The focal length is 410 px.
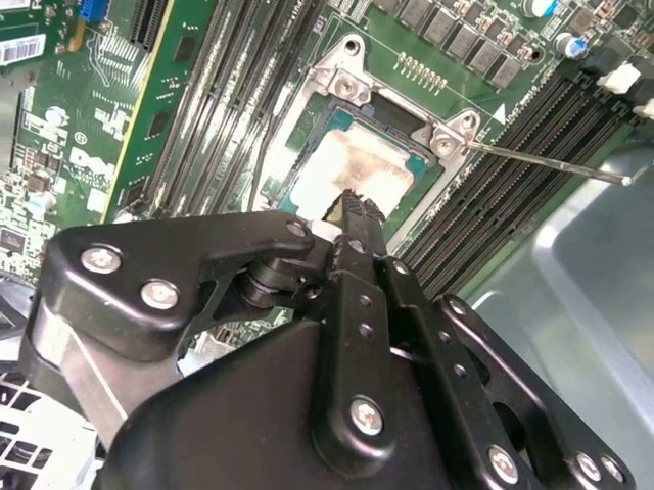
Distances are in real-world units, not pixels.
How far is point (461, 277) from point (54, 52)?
19.4 cm

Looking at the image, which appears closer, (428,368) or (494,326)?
(428,368)

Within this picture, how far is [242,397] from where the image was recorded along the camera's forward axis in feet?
0.204

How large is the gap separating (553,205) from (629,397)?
0.089 meters

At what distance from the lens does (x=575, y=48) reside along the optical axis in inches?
5.57

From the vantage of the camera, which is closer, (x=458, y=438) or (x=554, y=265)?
(x=458, y=438)

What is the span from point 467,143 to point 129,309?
0.143 m

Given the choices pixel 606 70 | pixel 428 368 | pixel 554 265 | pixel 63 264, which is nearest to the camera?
pixel 63 264

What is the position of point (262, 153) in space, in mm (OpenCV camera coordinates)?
(-27, -38, 173)

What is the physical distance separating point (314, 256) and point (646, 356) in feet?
0.375

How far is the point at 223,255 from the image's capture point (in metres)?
0.089

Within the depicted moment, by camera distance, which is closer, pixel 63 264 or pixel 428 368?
pixel 63 264

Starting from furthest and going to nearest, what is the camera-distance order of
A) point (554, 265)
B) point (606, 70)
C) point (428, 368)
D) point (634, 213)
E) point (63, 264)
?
point (554, 265) → point (634, 213) → point (606, 70) → point (428, 368) → point (63, 264)

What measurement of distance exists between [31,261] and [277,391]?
0.672 feet

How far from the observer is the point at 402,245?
0.649ft

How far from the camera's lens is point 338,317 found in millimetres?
82

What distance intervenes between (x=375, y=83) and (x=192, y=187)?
0.296 feet

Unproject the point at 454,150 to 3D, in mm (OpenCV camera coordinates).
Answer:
(53, -38, 166)

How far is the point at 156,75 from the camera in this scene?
5.13 inches

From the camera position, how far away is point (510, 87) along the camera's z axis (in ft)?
0.515

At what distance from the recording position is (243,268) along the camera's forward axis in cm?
10.8

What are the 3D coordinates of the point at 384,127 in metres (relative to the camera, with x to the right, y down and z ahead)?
(0.024, -0.047, 0.164)

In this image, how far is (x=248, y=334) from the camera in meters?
0.235
